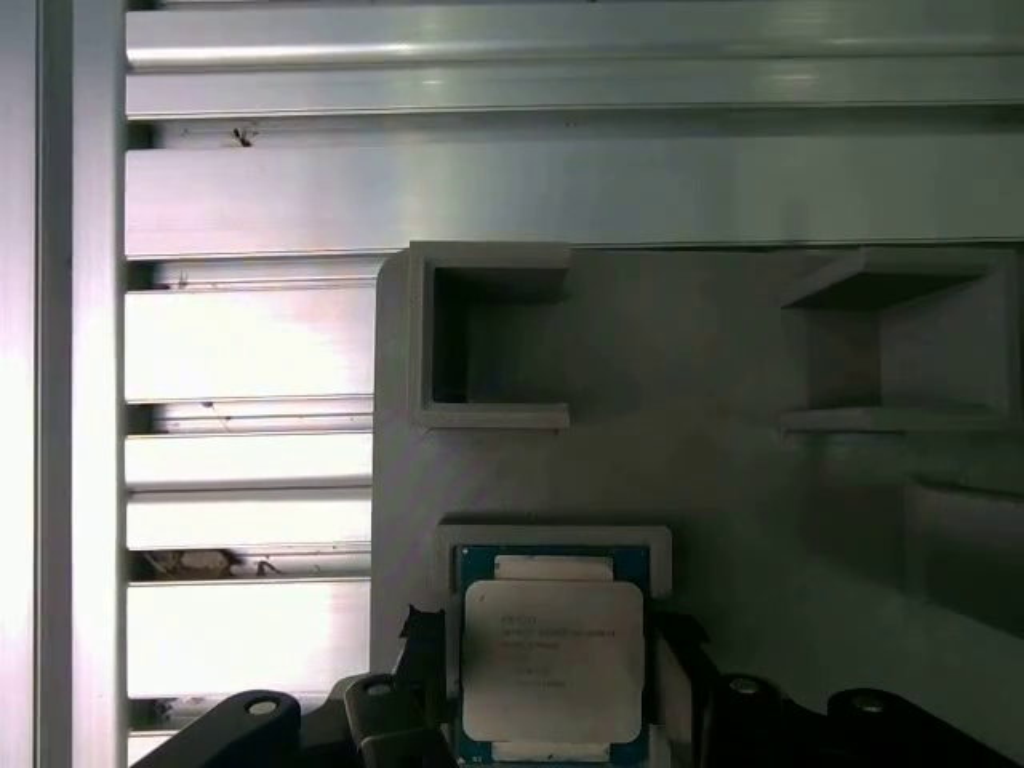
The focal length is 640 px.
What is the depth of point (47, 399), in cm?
17.2
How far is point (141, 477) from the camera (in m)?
0.173
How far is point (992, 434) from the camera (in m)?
0.168
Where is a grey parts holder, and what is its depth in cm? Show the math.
Position in the image: (464, 284)
Edge pixels: (489, 244), (489, 428)
Span in the image = 428 − 244 = 184 px
Actual span ≈ 3.8 cm
Depth = focal length × actual span / span in the image = 640 × 3.8 / 184 = 13.2 cm
